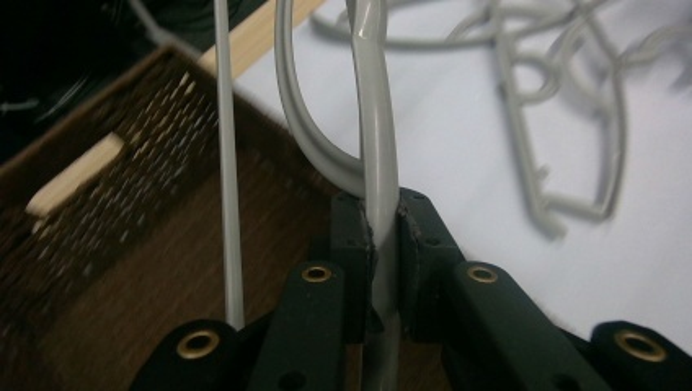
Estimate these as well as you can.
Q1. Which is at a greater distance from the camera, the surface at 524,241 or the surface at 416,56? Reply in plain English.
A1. Between the surface at 416,56 and the surface at 524,241, the one that lies farther from the camera is the surface at 416,56.

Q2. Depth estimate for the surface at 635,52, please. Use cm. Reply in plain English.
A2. The distance from the camera to the surface at 635,52 is 36.4 cm.

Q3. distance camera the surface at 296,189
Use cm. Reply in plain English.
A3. From where the picture was taken, the surface at 296,189 is about 33.7 cm away.

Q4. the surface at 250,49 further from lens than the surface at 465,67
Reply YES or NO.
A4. YES.

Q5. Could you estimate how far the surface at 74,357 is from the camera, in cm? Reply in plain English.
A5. From the lens, the surface at 74,357 is about 29.8 cm away.

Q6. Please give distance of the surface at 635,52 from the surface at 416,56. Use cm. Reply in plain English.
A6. The distance separating the surface at 635,52 and the surface at 416,56 is roughly 22.3 cm.

